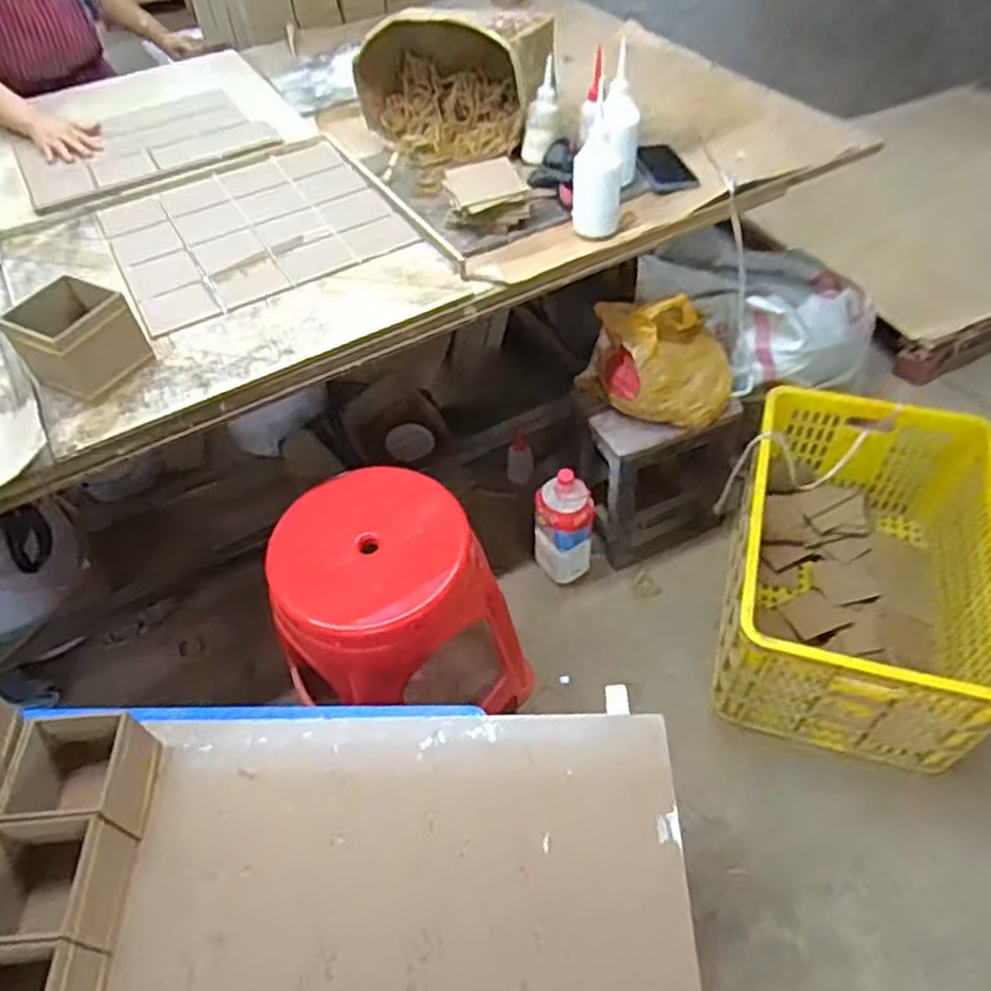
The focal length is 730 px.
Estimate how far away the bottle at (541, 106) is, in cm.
122.4
